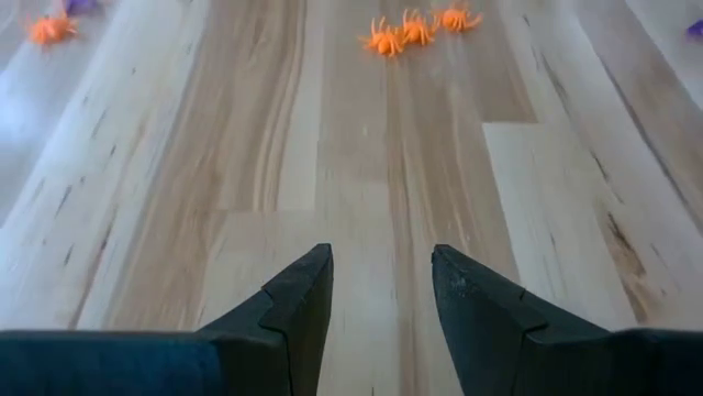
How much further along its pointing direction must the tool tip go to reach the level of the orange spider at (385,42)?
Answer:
145 mm
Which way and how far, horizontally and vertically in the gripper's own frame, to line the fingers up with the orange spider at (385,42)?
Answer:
9 mm right, 73 mm up
